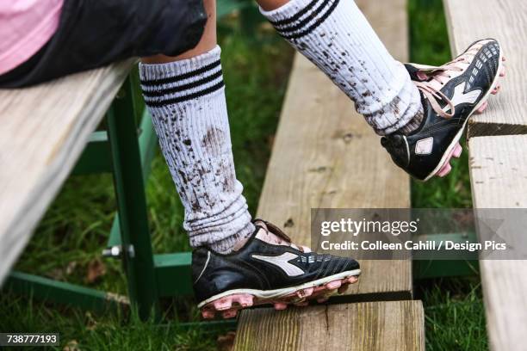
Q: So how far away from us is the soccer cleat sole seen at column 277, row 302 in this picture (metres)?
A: 1.98
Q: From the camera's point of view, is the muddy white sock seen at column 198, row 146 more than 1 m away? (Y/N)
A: Y
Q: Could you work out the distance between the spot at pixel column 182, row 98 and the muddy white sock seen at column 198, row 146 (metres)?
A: 0.07
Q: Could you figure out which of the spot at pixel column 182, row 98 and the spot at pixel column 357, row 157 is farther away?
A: spot at pixel column 357, row 157
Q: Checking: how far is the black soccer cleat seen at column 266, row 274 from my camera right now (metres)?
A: 1.94
